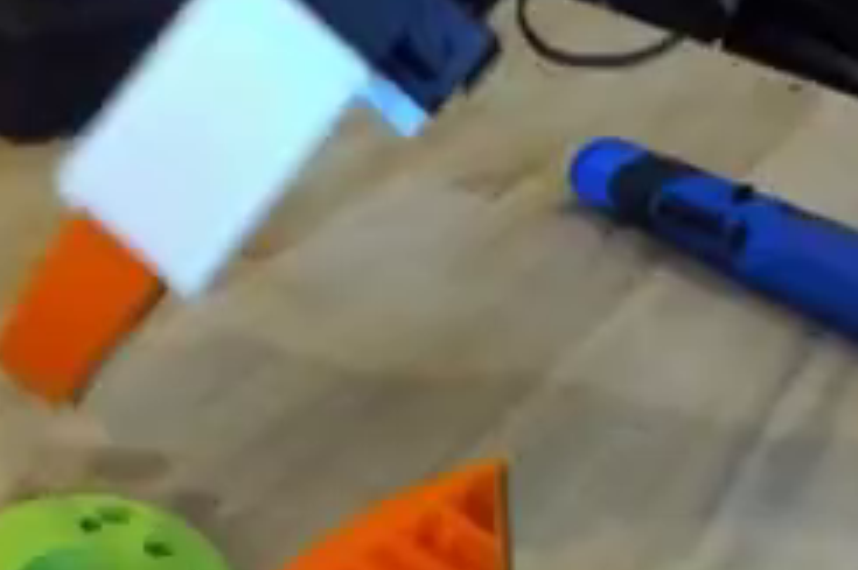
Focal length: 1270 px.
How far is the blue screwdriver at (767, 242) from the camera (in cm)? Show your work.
Actual size ~ 4.5 cm
Endpoints: (749, 289), (784, 202)
Apparent size = sqrt((784 - 749)**2 + (289 - 202)**2) = 94 px
Distance = focal length * actual size / apparent size = 1270 * 4.5 / 94 = 60.8 cm
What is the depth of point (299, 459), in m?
0.46
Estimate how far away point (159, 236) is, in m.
0.28
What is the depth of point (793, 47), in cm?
180.2
